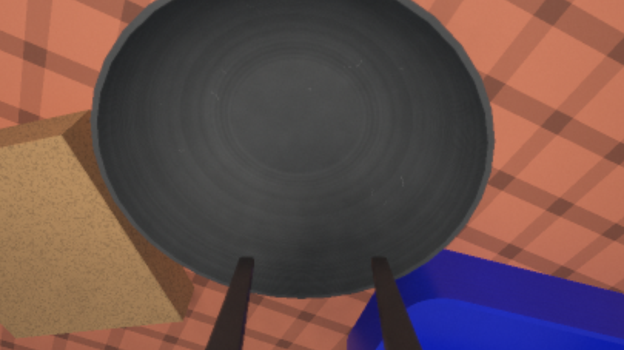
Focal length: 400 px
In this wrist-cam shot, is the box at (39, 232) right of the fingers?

No

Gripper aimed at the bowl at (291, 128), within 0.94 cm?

No

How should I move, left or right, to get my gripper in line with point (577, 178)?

Right

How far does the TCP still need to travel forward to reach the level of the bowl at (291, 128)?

11.3 cm

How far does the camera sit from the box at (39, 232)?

26.4 cm

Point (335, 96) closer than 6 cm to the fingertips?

No

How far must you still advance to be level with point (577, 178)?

10.9 cm

